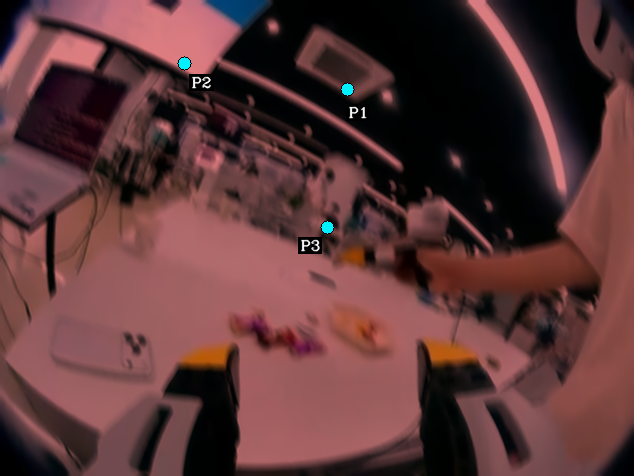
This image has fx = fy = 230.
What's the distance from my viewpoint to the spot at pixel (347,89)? 2.47 meters
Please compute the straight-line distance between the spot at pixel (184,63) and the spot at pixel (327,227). 3.21 meters
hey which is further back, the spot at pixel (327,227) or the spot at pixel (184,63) the spot at pixel (327,227)
